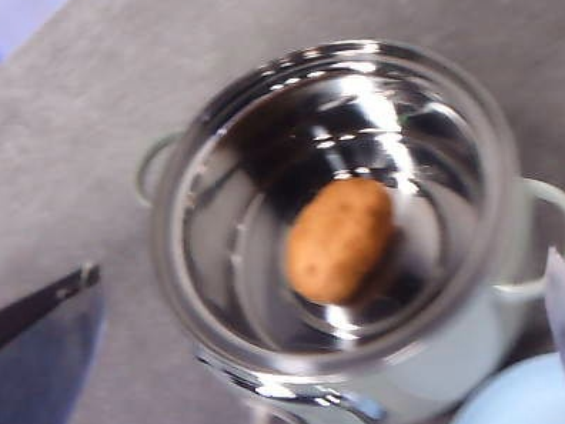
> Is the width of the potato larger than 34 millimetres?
Yep.
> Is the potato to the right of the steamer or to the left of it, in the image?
Right.
